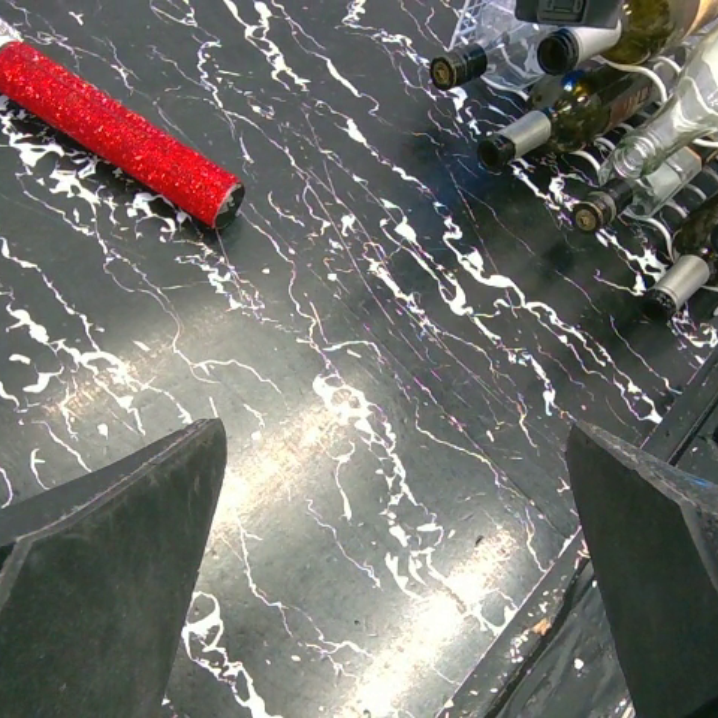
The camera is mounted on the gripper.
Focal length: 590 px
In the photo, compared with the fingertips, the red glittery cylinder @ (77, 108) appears higher.
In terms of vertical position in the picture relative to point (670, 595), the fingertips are further up.
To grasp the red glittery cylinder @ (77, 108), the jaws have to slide left.
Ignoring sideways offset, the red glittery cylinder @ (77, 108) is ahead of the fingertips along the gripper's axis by 31.2 centimeters.
